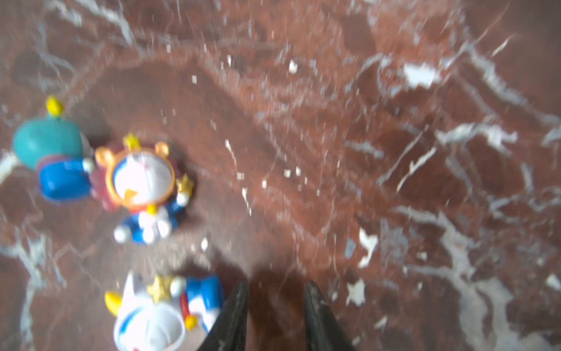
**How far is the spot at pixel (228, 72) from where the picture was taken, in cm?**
12.9

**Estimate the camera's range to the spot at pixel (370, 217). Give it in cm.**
10.7

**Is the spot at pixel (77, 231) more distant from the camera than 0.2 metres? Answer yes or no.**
No.

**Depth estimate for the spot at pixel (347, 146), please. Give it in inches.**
4.5

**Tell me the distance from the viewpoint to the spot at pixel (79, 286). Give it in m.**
0.109

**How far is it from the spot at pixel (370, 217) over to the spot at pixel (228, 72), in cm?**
12.0

